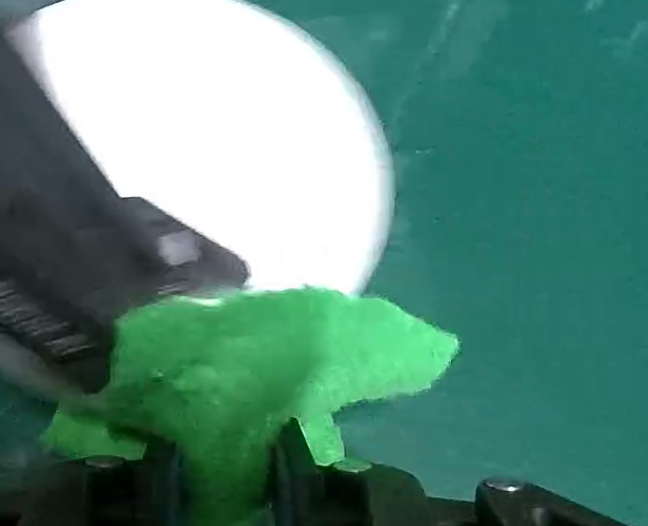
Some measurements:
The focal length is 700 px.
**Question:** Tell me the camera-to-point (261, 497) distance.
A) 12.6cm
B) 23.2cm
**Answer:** A) 12.6cm

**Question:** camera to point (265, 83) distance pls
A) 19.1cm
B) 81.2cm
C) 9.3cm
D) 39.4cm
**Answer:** A) 19.1cm

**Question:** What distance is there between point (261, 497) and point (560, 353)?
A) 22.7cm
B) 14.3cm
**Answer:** B) 14.3cm

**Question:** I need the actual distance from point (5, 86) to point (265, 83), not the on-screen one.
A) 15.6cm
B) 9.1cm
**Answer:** B) 9.1cm

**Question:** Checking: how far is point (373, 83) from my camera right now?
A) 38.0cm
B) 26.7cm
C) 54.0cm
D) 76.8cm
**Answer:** B) 26.7cm

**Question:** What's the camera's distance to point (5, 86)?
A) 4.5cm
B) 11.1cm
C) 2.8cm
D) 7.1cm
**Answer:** B) 11.1cm

